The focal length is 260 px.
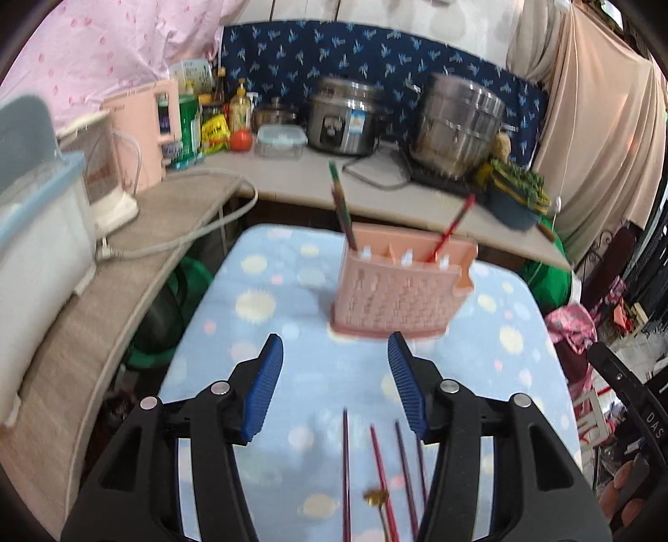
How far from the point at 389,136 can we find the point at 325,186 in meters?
0.61

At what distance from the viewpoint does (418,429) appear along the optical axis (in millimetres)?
67

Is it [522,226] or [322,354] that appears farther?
[522,226]

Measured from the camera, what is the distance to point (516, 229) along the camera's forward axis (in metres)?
0.66

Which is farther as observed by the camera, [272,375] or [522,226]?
[522,226]

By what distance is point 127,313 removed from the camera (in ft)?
0.79

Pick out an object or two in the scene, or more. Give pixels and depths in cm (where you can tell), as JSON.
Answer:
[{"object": "dotted tablecloth", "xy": [266, 299], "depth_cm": 38.0}, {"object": "gold spoon", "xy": [375, 496]}, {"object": "green chopstick", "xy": [342, 209], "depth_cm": 22.2}, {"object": "red chopstick", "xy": [455, 222], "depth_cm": 30.0}]

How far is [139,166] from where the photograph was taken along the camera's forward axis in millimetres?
337

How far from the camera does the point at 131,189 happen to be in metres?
0.41

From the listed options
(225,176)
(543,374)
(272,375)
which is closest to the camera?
(272,375)

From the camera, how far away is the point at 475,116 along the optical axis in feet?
1.77

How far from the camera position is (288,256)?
459 mm

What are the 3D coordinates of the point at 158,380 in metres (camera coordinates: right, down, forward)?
(-0.393, 0.246, 0.435)

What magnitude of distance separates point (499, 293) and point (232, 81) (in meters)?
1.21

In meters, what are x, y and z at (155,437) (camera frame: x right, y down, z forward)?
(-0.051, 0.047, 0.048)

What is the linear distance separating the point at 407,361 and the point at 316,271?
355 mm

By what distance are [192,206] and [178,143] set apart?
0.926 feet

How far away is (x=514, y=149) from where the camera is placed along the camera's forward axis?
79.2 cm
